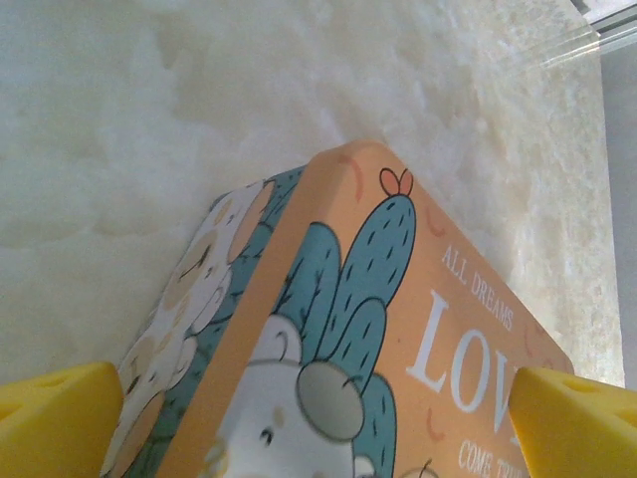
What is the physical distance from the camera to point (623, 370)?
0.502 meters

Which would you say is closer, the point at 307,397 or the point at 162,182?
the point at 307,397

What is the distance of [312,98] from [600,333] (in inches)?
18.29

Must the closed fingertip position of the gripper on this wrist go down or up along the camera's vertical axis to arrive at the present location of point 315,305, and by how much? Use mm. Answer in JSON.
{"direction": "up", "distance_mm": 21}

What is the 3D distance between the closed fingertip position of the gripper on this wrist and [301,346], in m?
0.020

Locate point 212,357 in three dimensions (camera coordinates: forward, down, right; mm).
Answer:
(83, 24, -21)

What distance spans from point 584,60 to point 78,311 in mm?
614

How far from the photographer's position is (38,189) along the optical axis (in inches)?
4.45

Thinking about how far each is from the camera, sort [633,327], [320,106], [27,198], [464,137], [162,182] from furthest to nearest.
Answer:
[633,327] > [464,137] > [320,106] > [162,182] > [27,198]

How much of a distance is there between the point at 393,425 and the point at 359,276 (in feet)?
0.127

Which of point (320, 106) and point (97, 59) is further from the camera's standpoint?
point (320, 106)

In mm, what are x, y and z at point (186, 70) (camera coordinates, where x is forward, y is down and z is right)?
(145, -64, -47)

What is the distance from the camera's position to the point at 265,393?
7.3 cm

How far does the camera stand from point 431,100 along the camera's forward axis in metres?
0.252

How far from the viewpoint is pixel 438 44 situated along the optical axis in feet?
0.861

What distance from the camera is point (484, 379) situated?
0.126 meters

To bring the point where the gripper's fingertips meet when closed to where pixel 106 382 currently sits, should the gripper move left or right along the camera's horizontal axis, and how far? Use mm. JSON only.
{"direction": "left", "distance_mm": 48}

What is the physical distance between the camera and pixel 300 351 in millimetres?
79

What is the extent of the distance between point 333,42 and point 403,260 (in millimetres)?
142

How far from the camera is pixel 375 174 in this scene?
98 mm

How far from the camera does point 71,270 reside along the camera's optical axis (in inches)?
4.60

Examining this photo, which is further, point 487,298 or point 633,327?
point 633,327

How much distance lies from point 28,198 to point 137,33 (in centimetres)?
6.8

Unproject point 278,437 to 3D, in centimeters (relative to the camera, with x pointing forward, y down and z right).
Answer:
(7.4, 3.7, -0.6)

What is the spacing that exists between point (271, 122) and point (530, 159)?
0.282 m

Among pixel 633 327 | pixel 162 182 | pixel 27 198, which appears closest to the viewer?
pixel 27 198

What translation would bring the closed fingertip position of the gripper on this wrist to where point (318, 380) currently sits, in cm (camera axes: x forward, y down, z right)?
(-1.2, -0.5, 0.1)
